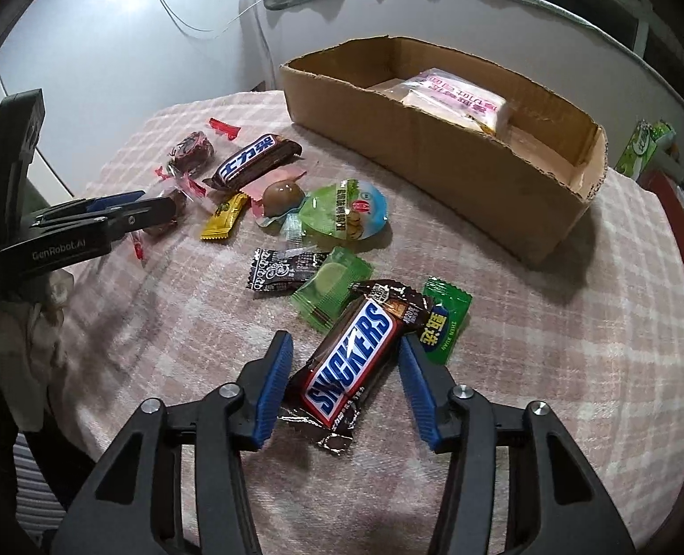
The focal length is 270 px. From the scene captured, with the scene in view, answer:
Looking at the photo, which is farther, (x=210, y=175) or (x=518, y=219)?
(x=210, y=175)

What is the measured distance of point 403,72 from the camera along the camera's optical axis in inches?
10.26

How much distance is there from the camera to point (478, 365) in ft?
0.389

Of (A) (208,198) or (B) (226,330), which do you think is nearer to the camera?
(B) (226,330)

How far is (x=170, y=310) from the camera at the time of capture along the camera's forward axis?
0.148m

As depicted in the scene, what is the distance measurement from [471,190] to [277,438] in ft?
0.545

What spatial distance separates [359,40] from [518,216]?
0.838 ft

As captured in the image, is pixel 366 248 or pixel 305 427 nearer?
pixel 305 427

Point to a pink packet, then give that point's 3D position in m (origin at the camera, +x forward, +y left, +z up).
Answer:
(456,101), at (0.168, -0.091, 0.138)

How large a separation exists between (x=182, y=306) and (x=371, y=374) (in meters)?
0.120

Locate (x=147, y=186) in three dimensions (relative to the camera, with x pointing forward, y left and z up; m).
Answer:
(0.221, 0.204, 0.094)

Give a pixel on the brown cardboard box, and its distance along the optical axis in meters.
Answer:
(430, 167), 0.152 meters

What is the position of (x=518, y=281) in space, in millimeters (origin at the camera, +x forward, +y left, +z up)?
(140, -106, -3)

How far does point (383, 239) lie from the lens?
162 mm

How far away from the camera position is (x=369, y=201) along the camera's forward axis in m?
0.153

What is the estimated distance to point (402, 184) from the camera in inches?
7.23

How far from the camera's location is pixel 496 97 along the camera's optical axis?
18.1cm

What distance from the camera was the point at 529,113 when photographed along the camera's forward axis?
18.6 cm

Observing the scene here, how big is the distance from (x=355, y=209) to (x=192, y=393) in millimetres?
137

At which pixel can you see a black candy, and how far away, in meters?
[284,269], 0.146 meters
